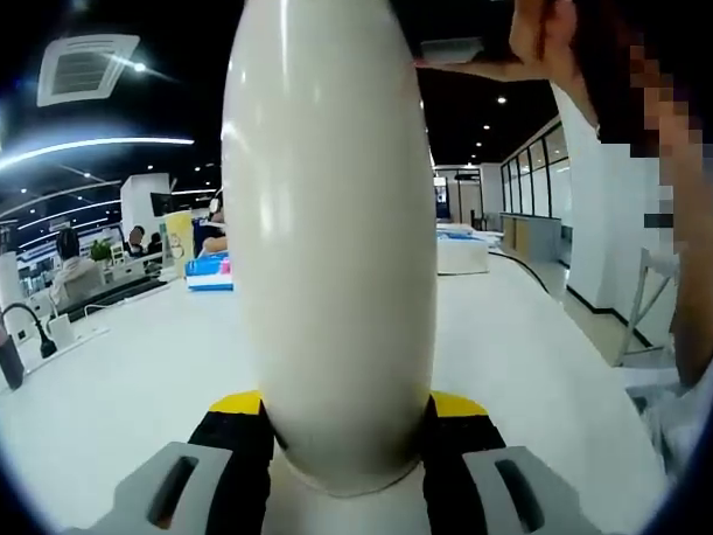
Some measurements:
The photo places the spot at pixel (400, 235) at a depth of 6.1 centimeters.
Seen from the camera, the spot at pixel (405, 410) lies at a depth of 7.1 centimeters.
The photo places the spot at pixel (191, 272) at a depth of 38.7 centimeters.
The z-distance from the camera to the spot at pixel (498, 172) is 526.1 centimeters.
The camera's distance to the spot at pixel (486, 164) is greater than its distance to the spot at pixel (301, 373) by 513.2 centimeters.
